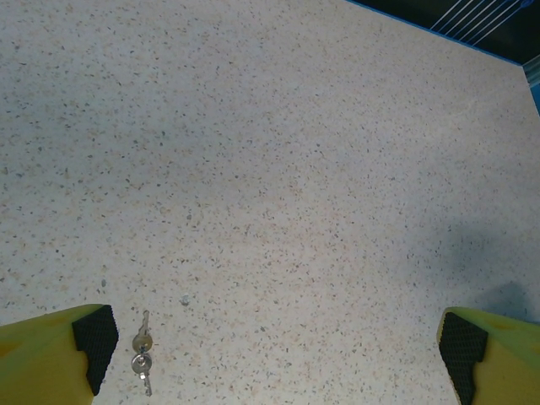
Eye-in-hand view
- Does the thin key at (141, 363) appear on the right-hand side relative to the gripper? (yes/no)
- No.
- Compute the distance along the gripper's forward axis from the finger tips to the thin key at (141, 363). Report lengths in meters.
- 0.093 m ahead.
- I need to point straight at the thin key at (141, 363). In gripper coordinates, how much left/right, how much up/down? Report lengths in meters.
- You'd move 0.099 m left and 0.145 m down.
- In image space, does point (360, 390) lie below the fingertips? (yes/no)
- Yes.
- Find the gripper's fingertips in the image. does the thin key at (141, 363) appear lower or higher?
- In the image, the thin key at (141, 363) appears lower than the gripper's fingertips.
